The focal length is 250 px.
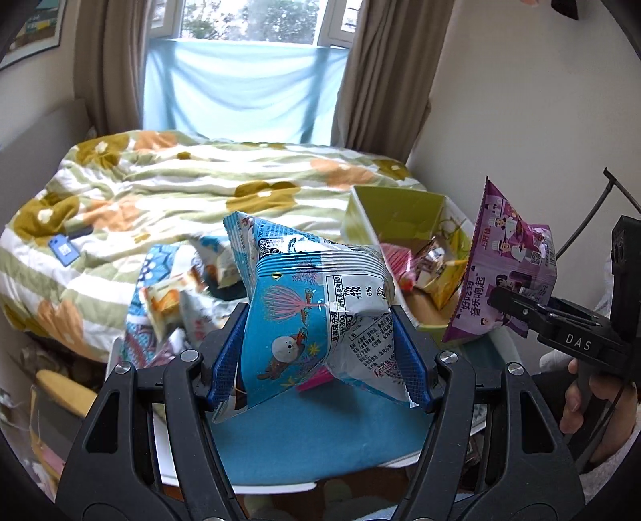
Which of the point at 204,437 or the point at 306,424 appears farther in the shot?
the point at 306,424

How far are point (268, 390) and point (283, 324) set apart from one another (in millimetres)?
28

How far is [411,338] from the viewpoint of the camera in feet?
0.276

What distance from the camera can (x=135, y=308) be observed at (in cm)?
30.9

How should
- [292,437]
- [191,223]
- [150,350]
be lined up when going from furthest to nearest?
1. [191,223]
2. [150,350]
3. [292,437]

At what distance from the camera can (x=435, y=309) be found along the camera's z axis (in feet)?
1.362

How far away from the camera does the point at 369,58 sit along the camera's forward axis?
1.022m

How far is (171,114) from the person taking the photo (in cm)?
115.7

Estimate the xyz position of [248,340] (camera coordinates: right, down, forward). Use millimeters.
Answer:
(-27, 36, 87)

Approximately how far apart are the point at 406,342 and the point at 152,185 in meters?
1.028

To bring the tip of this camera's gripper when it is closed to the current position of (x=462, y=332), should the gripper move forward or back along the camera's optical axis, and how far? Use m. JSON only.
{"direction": "forward", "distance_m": 0.066}

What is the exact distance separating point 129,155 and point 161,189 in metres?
0.320

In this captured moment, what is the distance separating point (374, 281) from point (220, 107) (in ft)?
4.962

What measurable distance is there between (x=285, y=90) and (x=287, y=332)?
150.6 centimetres

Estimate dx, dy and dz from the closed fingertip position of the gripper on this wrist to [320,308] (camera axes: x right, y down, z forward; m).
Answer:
(0.000, -0.011, -0.038)

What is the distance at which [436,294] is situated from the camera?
1.358 feet

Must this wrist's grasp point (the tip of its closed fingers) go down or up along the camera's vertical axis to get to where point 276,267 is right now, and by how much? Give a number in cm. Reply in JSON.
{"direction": "up", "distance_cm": 2.6}

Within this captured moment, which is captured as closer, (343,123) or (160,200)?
(160,200)

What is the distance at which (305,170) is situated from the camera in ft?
3.285

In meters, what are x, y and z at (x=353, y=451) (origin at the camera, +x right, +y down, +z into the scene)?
(0.043, 0.265, 0.232)

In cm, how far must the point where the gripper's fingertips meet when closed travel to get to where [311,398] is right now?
22.9

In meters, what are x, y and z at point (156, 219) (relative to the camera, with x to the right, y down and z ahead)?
(-0.549, -0.087, 0.693)

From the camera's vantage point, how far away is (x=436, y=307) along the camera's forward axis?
42.0 centimetres

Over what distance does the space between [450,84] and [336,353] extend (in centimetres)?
148.3

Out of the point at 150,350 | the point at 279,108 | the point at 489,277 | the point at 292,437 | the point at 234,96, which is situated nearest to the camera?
the point at 489,277

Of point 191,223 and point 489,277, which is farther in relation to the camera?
point 191,223

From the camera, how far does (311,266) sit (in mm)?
104
